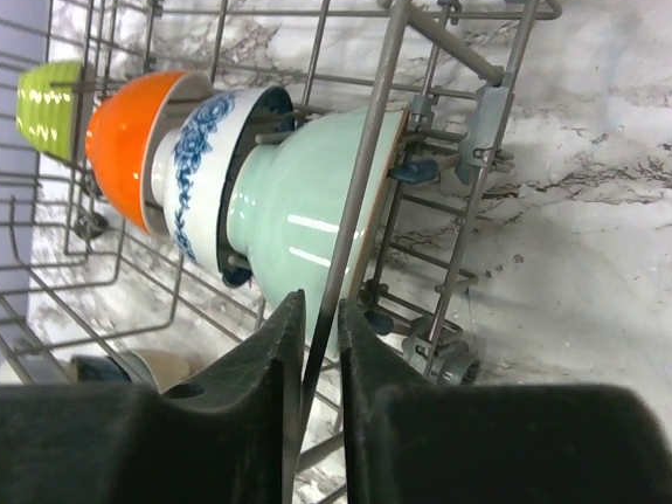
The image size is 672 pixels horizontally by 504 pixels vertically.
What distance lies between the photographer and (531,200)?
24.8 centimetres

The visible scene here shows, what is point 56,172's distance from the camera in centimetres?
65.1

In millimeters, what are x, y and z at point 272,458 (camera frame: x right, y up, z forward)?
(-11, -36, 79)

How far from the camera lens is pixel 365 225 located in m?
0.157

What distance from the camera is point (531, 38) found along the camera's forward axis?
24.6cm

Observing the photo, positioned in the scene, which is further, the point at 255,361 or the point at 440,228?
the point at 440,228

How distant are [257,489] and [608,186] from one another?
0.739ft

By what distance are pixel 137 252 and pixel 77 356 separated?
16.3cm

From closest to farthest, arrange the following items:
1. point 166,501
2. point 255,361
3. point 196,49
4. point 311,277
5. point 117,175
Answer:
point 166,501
point 255,361
point 311,277
point 117,175
point 196,49

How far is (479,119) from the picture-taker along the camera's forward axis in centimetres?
17.9

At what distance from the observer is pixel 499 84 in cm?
17.6

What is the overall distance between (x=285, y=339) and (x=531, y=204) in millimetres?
191

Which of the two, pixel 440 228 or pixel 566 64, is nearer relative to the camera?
pixel 566 64

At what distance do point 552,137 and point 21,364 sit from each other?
0.369 m

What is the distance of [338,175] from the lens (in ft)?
0.550

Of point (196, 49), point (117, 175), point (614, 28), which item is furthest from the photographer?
point (196, 49)

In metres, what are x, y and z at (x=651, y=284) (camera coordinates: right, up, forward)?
(0.150, -0.016, 0.214)

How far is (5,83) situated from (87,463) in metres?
0.854

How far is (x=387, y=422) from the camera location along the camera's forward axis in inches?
1.30

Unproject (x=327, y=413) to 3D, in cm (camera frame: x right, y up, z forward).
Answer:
(-0.6, -11.9, 34.0)

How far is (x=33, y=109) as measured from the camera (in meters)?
0.408

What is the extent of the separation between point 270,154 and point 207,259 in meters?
0.069
